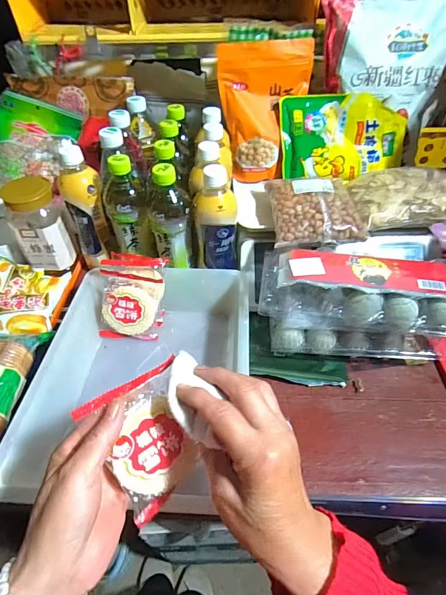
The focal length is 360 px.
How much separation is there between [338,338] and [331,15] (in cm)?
52.5

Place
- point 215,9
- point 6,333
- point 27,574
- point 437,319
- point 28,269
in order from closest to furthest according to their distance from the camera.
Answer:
point 27,574
point 437,319
point 6,333
point 28,269
point 215,9

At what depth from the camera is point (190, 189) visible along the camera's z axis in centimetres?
55.7

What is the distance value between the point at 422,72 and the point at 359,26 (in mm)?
129

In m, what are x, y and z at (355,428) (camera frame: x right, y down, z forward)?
(0.169, 0.167, 0.455)

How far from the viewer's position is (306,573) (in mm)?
225

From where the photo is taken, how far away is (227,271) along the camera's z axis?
556 millimetres

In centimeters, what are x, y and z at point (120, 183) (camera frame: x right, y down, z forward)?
(-14.9, -16.6, 52.0)

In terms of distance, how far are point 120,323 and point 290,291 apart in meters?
0.250

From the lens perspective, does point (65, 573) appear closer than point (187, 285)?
Yes

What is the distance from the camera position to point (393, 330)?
0.460 metres

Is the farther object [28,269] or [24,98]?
[24,98]

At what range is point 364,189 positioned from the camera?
0.601 meters

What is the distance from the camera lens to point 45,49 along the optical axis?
657mm

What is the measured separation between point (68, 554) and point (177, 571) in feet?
3.335

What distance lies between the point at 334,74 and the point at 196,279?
0.428 m

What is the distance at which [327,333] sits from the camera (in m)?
0.488

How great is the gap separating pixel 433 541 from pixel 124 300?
95.1cm

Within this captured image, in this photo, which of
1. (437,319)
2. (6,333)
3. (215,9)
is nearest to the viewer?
(437,319)

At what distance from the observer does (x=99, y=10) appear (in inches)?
31.34

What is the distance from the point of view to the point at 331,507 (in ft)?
1.315

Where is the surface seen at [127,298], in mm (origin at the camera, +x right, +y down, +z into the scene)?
(-136, 1, 509)
